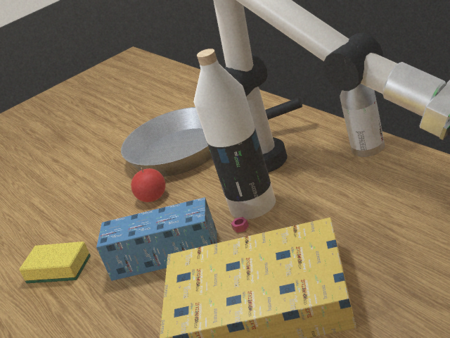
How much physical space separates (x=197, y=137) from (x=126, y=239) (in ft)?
1.505

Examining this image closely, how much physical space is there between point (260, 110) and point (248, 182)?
0.178 m

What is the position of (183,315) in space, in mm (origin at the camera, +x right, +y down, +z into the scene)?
(-60, 212, 1085)

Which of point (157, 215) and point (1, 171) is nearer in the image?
point (157, 215)

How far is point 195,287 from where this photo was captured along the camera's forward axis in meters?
1.131

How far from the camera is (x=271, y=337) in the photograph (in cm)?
105.5

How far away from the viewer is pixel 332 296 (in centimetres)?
103.2

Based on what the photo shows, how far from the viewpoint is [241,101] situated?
124.9 cm

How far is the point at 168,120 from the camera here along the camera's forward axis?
171.9 cm

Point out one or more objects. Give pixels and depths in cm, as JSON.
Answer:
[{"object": "nut", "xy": [240, 224], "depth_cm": 131.5}]

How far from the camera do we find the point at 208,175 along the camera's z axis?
1.518 meters

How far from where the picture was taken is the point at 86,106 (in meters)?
2.005

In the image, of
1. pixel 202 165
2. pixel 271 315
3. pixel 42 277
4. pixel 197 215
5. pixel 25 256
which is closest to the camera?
pixel 271 315

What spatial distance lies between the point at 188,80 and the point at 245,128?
0.730m

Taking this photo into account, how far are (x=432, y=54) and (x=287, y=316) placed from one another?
2.436 m

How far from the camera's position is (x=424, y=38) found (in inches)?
133.23

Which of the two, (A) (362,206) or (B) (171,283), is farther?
(A) (362,206)

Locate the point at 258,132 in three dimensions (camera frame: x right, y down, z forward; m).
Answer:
(0.064, -0.071, 1.436)
